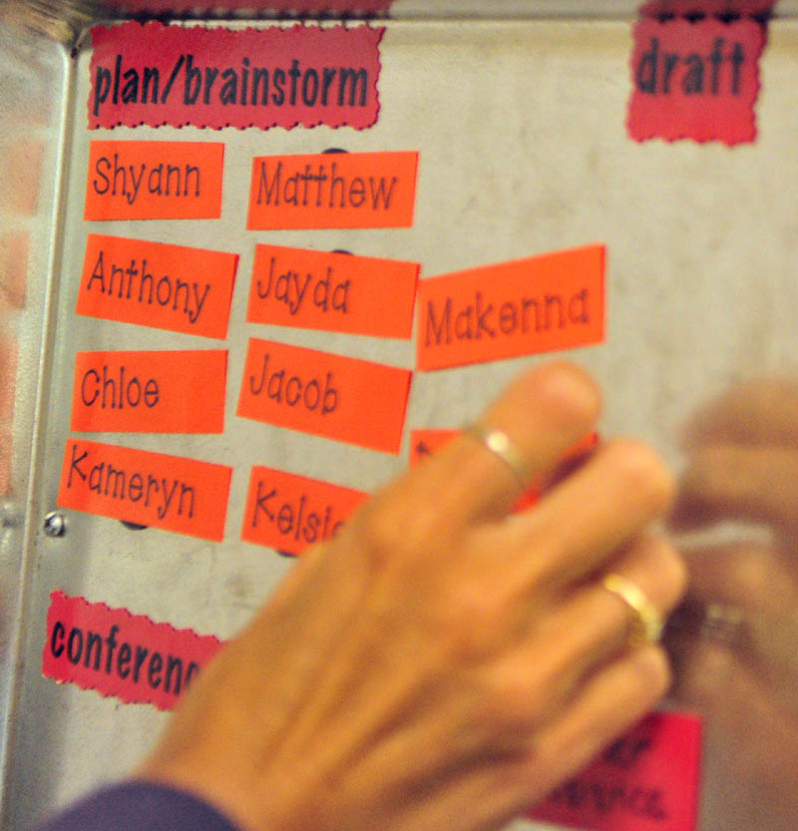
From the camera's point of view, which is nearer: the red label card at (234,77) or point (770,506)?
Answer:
point (770,506)
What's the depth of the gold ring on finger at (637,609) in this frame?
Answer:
approximately 0.34m
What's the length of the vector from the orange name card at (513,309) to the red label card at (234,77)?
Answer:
approximately 0.12m
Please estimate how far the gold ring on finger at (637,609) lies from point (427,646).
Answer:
approximately 0.05m
